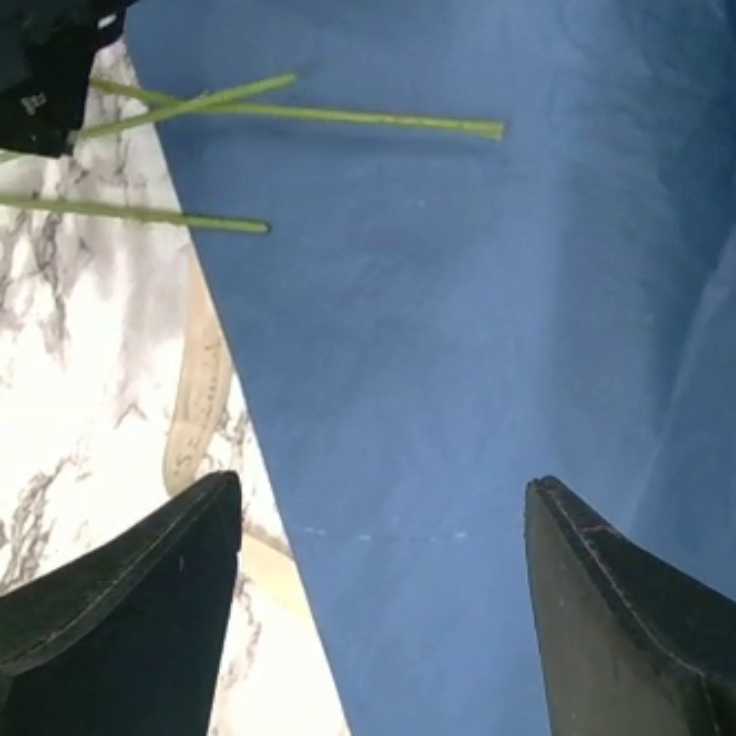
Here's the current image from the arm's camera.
(1) How much more forward travel do the fingers need to be level with the blue paper at 604,300?
Solution: about 19.8 centimetres
(2) The gripper needs to line up with the blue paper at 604,300; what side-to-side move does that take?
Solution: 9.1 centimetres right
